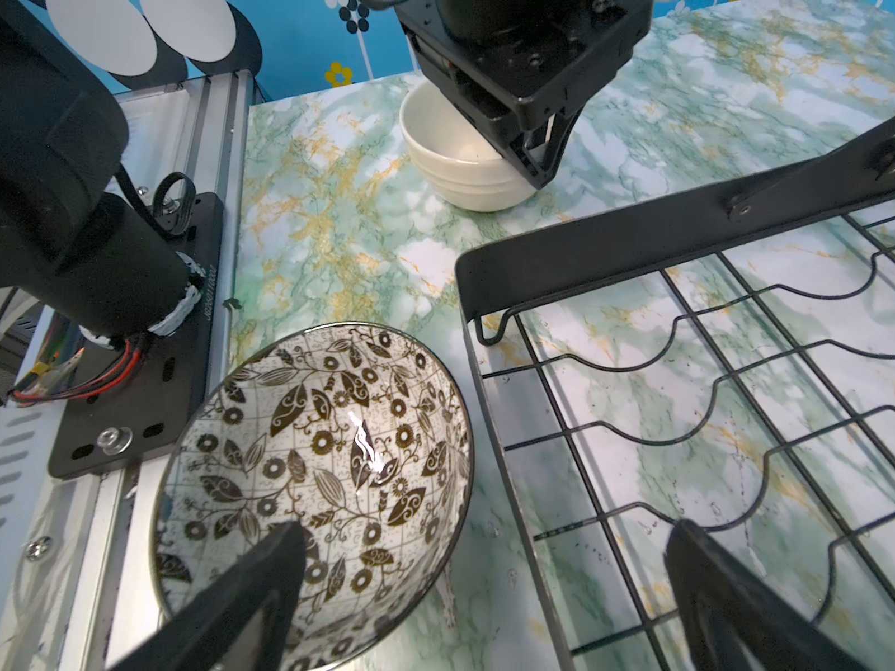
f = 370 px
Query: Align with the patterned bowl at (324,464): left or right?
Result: left
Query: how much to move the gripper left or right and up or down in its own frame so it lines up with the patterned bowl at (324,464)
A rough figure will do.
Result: 3 inches to the left / 2 inches down
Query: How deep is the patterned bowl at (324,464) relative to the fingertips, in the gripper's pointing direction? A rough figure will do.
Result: 3 inches
